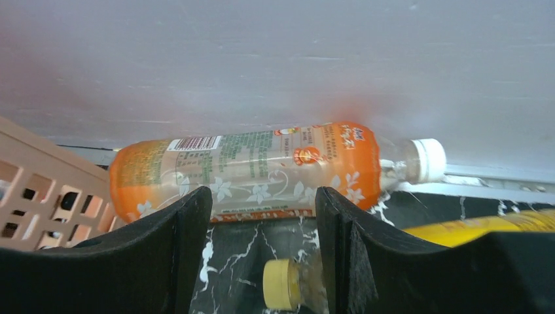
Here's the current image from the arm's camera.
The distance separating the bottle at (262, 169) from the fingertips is three centimetres.
